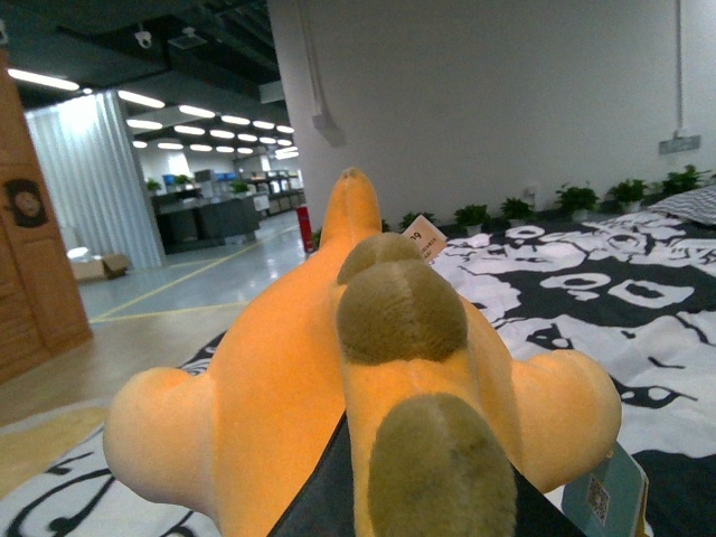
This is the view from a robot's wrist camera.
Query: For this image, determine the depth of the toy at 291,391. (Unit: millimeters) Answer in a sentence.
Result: Its depth is about 122 millimetres.
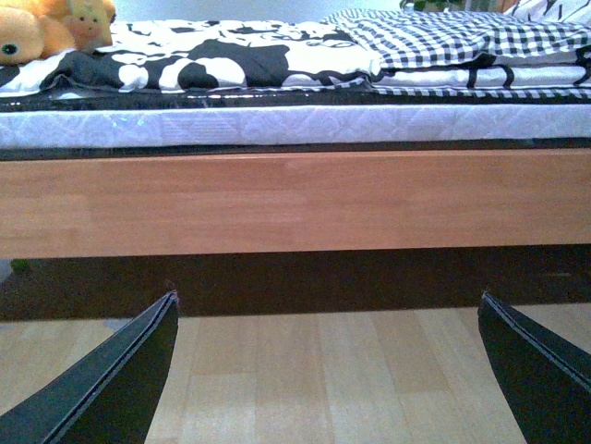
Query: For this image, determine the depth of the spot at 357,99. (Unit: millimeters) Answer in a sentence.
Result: Its depth is about 561 millimetres.
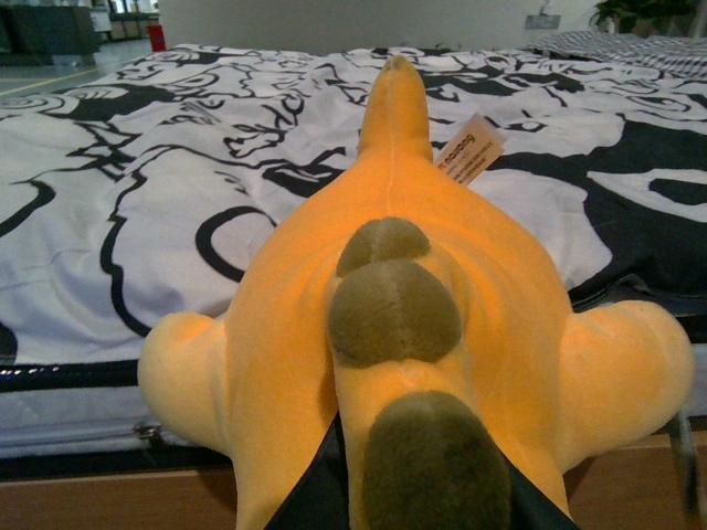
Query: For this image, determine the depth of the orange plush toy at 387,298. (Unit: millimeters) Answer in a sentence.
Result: Its depth is about 70 millimetres.
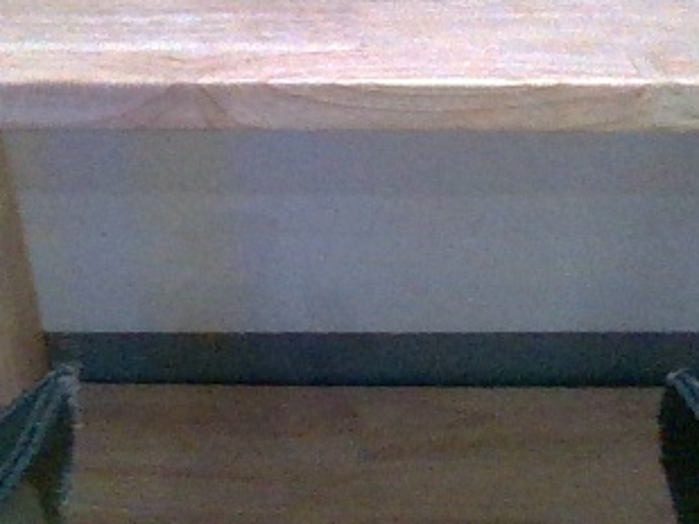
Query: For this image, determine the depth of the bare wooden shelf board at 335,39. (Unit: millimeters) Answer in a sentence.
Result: Its depth is about 294 millimetres.
